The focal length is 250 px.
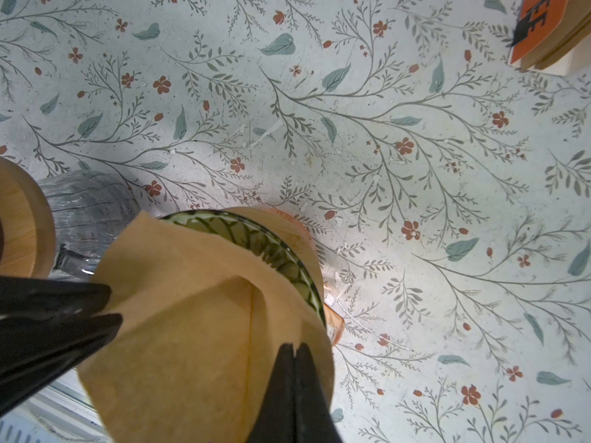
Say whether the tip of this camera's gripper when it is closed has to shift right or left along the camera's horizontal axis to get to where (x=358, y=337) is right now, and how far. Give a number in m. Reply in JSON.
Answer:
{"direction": "right", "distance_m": 0.064}

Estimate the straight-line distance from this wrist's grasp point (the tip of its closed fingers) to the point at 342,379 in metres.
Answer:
0.193

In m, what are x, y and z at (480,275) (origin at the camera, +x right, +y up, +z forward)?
(0.179, -0.049, 0.240)

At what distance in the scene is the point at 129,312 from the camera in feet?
0.344

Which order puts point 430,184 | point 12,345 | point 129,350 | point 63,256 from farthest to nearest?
point 430,184 → point 63,256 → point 129,350 → point 12,345

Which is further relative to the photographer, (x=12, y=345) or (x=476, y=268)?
(x=476, y=268)

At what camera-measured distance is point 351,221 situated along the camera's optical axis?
0.243 metres

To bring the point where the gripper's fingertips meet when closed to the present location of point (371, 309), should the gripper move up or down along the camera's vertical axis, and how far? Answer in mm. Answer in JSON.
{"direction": "down", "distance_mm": 33}

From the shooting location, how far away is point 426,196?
0.782 ft

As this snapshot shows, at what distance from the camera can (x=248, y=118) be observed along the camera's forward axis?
242mm

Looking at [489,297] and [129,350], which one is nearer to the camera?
[129,350]

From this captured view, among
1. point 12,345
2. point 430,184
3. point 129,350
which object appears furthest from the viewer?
point 430,184

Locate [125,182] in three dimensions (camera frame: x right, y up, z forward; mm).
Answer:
(-173, 38, 252)

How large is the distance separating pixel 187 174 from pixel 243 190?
0.191 ft

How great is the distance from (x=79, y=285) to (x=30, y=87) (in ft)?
0.969

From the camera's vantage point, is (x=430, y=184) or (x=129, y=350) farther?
(x=430, y=184)

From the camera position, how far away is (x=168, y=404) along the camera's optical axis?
4.10 inches

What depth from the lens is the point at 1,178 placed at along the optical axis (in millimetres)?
145

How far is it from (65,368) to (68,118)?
0.887 ft

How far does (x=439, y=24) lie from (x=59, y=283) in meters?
0.321

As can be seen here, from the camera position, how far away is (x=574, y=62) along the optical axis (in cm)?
22.1

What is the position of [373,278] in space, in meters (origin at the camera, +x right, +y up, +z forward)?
(0.077, -0.052, 0.246)

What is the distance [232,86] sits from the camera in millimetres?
241

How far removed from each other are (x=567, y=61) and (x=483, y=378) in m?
0.286

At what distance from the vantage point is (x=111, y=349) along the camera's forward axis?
10.3cm

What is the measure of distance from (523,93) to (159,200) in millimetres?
362

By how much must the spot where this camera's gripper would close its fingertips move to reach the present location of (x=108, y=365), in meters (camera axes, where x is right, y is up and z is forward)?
(-0.074, -0.006, 0.006)
